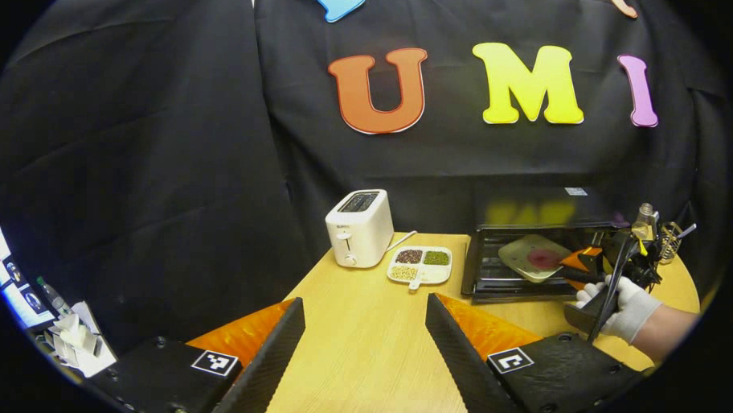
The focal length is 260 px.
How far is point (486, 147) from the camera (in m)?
0.681
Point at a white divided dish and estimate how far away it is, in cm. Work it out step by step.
Position in the image: (421, 265)
Edge pixels: (387, 267), (451, 267)
Span in pixels = 451 − 387 = 64 px
True span ≈ 15.0 cm
Distance from the camera = focal length × true span / span in pixels = 260 × 15.0 / 64 = 60.9 cm
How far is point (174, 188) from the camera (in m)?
0.563
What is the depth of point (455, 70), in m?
0.635
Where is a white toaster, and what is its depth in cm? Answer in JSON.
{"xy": [359, 229], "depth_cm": 57.1}
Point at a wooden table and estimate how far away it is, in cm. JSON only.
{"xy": [362, 356], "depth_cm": 36.0}
